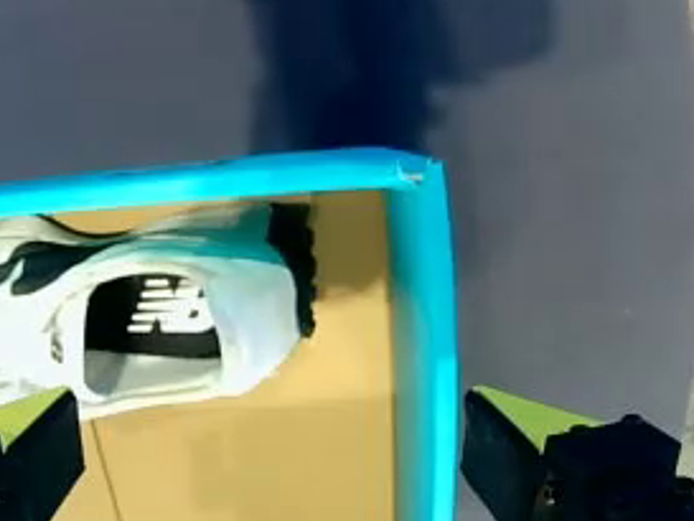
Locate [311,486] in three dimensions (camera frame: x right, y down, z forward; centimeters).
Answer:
(-2.1, 16.0, 35.5)

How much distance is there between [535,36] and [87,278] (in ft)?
0.938

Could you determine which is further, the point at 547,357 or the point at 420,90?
the point at 547,357

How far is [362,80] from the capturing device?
0.301 metres

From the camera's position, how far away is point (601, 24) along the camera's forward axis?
0.297 meters

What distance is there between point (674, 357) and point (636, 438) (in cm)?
33.7

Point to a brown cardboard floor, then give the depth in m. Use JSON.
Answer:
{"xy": [258, 461], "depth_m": 0.350}

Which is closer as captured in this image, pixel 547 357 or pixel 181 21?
pixel 181 21

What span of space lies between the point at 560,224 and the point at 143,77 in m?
0.276

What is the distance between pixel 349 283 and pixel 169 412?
151 millimetres

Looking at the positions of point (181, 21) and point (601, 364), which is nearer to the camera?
point (181, 21)

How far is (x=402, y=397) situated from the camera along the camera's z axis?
313mm

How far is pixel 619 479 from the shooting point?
7.2 cm

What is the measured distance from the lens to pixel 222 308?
0.684 ft

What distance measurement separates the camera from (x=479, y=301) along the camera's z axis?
333 mm

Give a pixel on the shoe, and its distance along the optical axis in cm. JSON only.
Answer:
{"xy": [105, 318], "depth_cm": 27.6}

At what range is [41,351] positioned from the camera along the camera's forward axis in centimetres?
21.9

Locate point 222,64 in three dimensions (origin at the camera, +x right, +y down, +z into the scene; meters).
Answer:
(-0.072, -0.115, 0.295)

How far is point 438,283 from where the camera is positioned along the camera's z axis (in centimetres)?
18.2
